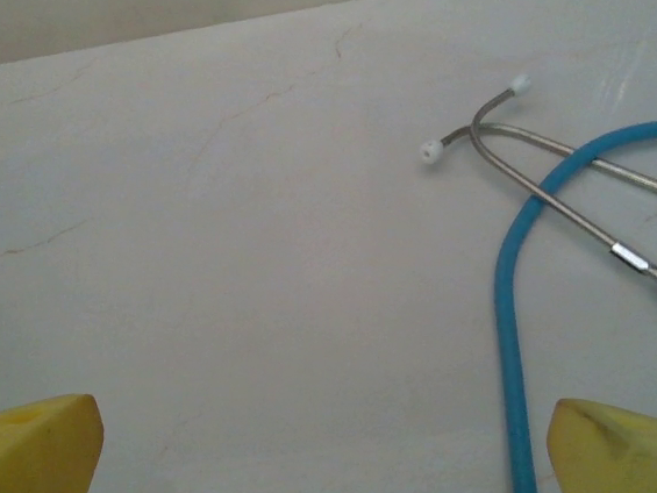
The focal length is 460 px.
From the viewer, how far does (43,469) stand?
0.246 ft

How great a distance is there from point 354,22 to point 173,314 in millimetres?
272

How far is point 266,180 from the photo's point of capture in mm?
267

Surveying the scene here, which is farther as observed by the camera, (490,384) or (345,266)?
(345,266)

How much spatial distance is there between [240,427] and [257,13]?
1.234ft

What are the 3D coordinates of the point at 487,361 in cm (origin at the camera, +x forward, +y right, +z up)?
(18.5, 6.5, -4.7)

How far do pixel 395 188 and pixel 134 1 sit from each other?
32.1cm

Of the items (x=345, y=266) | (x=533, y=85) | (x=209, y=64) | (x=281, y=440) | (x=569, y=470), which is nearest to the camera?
(x=569, y=470)

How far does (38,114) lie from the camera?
0.347m

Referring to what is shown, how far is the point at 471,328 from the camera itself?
0.639ft

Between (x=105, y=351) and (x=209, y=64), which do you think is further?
(x=209, y=64)

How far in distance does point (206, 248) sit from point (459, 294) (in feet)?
0.429

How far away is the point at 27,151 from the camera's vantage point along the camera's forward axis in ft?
1.047

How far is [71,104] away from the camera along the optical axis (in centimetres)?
35.0

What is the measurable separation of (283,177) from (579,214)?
15.5 cm

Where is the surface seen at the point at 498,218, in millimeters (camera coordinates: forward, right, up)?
(229, 84, 14)

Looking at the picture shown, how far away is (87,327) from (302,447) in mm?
124

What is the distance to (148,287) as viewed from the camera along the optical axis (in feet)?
0.759

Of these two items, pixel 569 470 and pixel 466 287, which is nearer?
pixel 569 470

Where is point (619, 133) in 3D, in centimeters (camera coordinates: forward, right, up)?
(23.8, 15.0, 5.8)

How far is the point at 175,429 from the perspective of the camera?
0.185m

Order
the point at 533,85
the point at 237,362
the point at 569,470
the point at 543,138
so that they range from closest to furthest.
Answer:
the point at 569,470 → the point at 237,362 → the point at 543,138 → the point at 533,85

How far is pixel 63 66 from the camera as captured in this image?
0.389 metres
